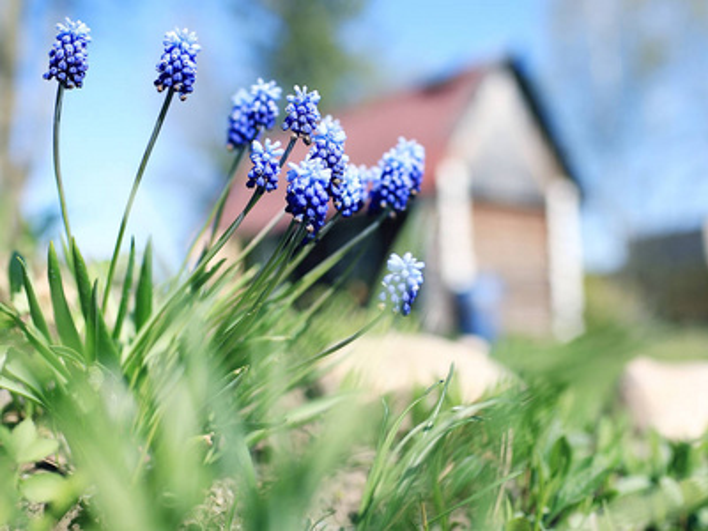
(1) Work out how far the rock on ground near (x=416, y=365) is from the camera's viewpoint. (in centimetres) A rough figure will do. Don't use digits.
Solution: one hundred eighty-three centimetres
